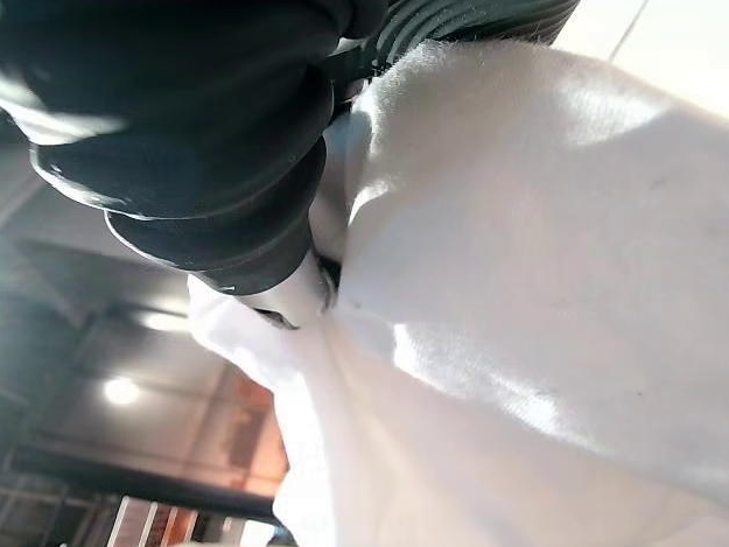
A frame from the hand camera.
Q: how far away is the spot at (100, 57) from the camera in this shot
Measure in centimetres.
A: ~4.9 centimetres
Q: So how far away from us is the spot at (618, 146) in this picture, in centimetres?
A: ~9.8 centimetres
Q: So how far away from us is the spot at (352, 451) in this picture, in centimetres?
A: ~12.8 centimetres
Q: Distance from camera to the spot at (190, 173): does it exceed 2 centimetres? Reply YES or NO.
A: YES
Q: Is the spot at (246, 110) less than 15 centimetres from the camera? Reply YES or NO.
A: YES
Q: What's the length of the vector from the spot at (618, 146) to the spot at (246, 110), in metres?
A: ~0.092 metres
